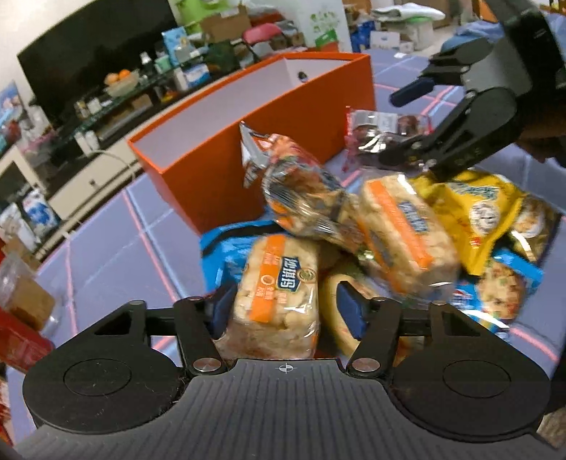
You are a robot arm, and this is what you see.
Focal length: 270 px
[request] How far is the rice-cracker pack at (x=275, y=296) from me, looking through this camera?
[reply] Maybe 12.1 cm.
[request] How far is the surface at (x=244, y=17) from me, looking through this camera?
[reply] Maybe 135.7 cm.
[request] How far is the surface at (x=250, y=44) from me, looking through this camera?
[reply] Maybe 127.7 cm.
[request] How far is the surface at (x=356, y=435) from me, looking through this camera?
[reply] Maybe 4.3 cm.
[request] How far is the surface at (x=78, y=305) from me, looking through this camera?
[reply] Maybe 25.1 cm.
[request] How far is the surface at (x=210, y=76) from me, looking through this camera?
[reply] Maybe 137.9 cm.
